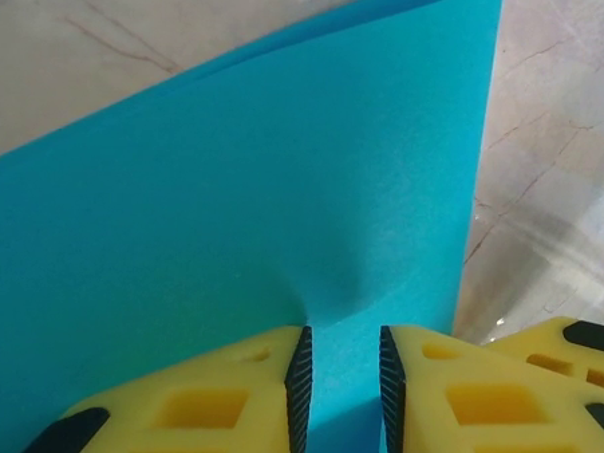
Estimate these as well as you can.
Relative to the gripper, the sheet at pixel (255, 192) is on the left.
